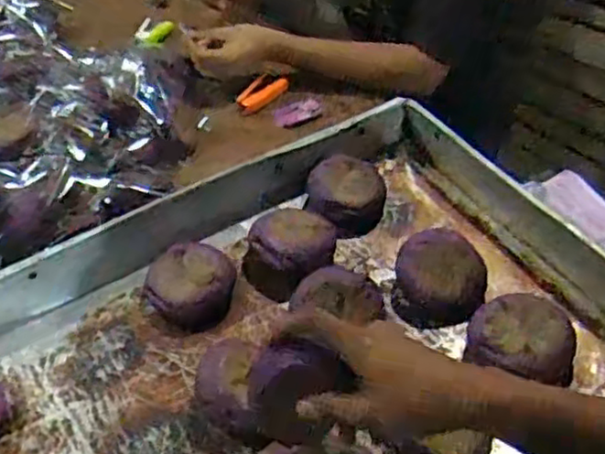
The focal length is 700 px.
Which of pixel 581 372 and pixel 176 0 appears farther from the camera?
pixel 176 0

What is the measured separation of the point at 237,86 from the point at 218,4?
13.4 cm

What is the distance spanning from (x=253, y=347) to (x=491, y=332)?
0.669 ft

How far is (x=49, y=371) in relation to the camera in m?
0.650

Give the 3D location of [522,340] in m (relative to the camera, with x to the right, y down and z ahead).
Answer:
(0.185, 0.095, 0.603)

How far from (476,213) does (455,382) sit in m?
0.319

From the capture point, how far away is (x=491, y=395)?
1.486ft

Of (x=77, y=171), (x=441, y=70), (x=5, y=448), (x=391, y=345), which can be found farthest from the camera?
(x=441, y=70)

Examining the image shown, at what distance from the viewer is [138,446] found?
59.6 cm

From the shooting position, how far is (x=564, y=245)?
2.310 ft

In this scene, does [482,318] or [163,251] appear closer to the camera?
[482,318]

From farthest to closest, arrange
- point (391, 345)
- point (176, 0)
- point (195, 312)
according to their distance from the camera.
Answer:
point (176, 0) > point (195, 312) > point (391, 345)

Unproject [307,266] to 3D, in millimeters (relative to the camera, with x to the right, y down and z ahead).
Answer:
(5, 38, 682)

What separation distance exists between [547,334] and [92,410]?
1.300ft

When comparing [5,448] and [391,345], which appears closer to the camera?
[391,345]

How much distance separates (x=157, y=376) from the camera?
64.2 centimetres

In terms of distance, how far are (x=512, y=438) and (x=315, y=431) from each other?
13.4cm

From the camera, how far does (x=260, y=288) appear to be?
70.4 cm

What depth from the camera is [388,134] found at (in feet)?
2.643

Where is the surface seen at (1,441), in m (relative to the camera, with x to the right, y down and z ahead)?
(-0.254, 0.180, 0.603)

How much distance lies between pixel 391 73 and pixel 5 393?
0.754 m

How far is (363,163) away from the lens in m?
0.771

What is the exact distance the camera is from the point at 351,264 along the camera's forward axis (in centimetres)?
71.8
